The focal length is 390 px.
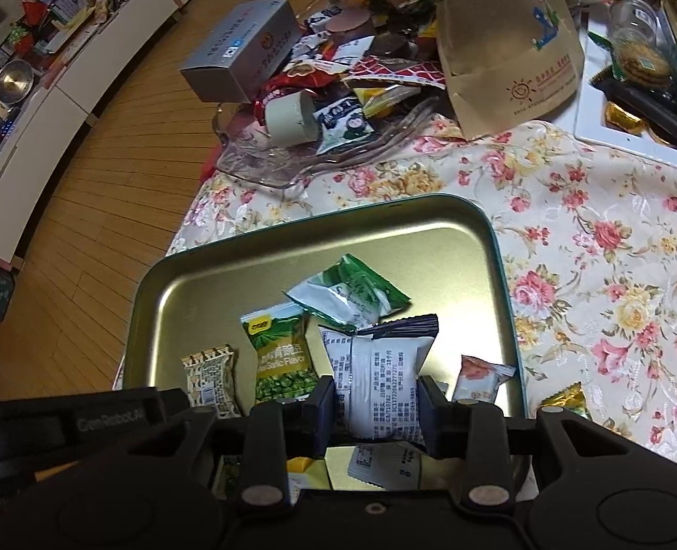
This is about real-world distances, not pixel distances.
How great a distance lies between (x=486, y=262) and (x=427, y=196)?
0.190 ft

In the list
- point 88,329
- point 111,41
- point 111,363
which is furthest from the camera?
point 111,41

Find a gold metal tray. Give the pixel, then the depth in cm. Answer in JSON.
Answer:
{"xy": [212, 272], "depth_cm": 32.5}

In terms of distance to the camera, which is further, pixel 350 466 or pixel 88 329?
pixel 88 329

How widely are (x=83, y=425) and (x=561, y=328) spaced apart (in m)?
0.24

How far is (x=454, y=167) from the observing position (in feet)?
0.84

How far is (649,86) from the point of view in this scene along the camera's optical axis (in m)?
0.21

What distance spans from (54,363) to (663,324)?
1.25 m

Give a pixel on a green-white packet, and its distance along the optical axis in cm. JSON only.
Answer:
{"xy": [347, 294], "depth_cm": 23.6}

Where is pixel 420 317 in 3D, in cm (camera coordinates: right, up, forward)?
(3.1, -1.6, 14.3)

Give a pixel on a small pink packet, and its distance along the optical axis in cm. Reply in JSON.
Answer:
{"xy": [480, 377], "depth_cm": 20.8}

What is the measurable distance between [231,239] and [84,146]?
1.51m

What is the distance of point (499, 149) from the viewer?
0.24 m

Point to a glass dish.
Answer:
(285, 168)

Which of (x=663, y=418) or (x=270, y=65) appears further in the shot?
(x=270, y=65)

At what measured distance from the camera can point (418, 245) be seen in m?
0.27

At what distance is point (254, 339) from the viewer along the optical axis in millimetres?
271

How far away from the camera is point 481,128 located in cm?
27.0

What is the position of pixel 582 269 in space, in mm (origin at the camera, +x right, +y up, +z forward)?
(159, 5, 217)

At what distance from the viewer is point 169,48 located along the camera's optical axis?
136.4 centimetres

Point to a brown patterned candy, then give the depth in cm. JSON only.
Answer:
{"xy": [211, 377], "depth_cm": 26.6}

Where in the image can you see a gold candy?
(563, 398)

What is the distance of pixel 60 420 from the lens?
0.251 feet
